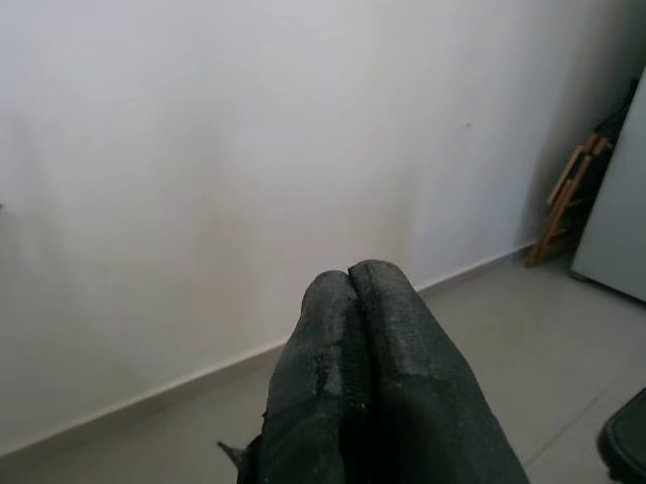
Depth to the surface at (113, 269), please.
776 millimeters

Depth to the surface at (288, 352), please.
75 millimeters

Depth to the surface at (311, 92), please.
836 millimeters

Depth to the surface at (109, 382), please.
863 millimeters

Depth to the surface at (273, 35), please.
758 millimeters

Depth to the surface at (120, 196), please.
737 millimeters

